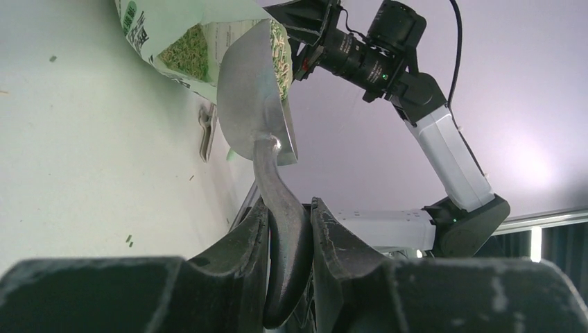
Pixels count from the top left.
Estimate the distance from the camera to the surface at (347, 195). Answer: roughly 33.6 inches
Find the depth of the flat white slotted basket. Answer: can't see any flat white slotted basket
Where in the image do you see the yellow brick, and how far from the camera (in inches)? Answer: not in view
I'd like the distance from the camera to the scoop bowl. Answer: roughly 6.4 inches
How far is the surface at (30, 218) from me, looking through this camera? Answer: roughly 7.3 inches
